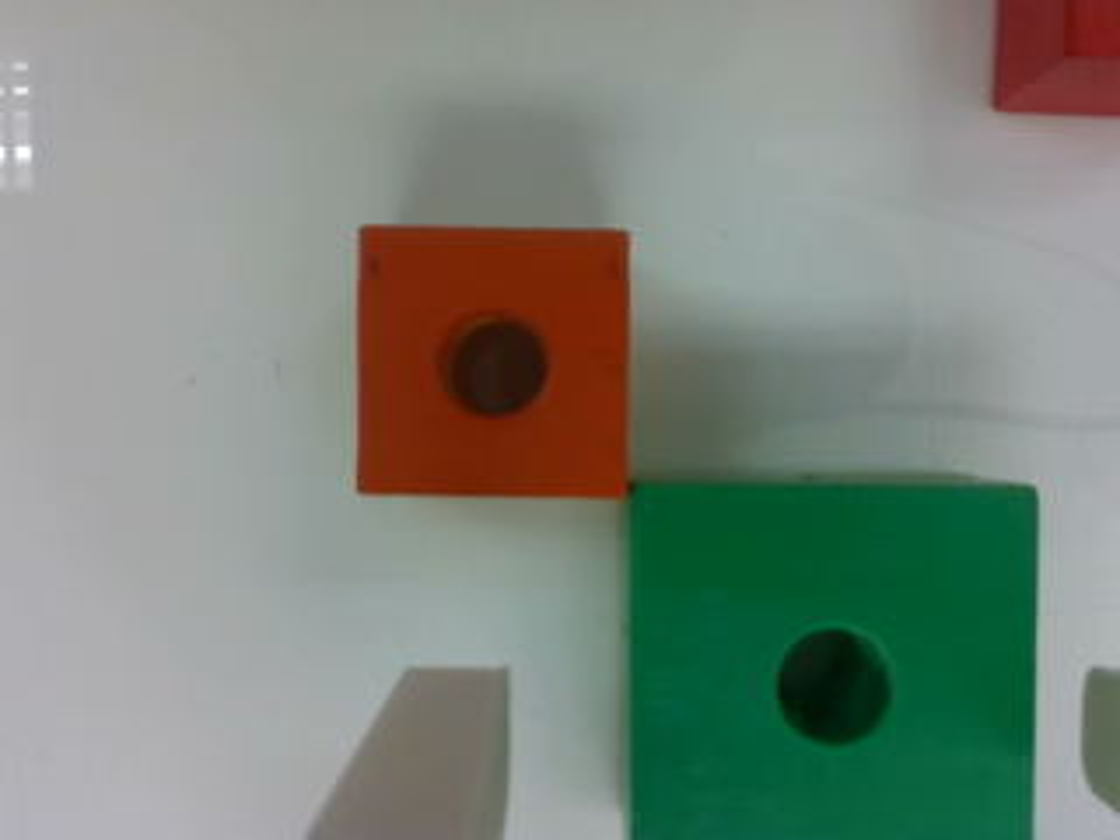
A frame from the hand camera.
**Question:** Let's figure out how wide the solid red block at (495, 330) is.
**Answer:** Approximately 37 mm

